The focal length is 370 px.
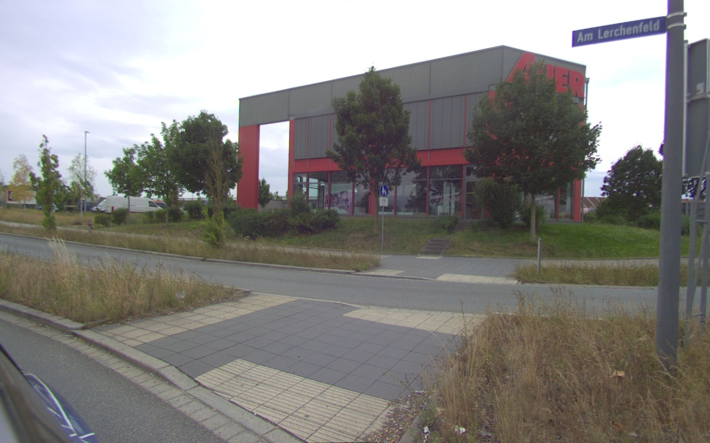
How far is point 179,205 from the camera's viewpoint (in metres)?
41.8

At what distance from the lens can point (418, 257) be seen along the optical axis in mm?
15327

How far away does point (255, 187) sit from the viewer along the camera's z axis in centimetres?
3383

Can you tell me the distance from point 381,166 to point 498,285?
10.3m

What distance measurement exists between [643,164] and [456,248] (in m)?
34.0

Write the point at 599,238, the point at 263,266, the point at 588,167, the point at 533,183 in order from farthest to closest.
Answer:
1. the point at 599,238
2. the point at 533,183
3. the point at 588,167
4. the point at 263,266

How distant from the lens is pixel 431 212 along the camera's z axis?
2891 centimetres

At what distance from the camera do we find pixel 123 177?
30500 millimetres

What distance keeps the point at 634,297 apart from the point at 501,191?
43.1 feet

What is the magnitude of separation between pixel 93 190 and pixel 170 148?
56.3ft

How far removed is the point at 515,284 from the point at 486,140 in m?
9.08

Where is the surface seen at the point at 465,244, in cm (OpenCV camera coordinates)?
(539, 109, 1723)

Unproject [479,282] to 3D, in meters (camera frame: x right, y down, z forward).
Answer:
(3.43, 1.61, 9.77)

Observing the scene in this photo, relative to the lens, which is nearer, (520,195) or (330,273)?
(330,273)

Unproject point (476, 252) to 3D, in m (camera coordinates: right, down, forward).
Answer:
(5.63, 1.40, 16.38)

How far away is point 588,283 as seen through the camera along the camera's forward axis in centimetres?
951

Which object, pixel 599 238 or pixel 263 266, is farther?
pixel 599 238

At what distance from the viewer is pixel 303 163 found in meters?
31.0

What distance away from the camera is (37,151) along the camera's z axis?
23.1m

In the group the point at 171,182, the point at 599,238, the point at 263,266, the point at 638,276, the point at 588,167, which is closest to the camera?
the point at 638,276

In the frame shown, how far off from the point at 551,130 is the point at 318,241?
1233 centimetres

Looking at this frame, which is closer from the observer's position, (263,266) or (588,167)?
(263,266)

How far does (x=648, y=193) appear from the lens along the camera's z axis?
38758 millimetres
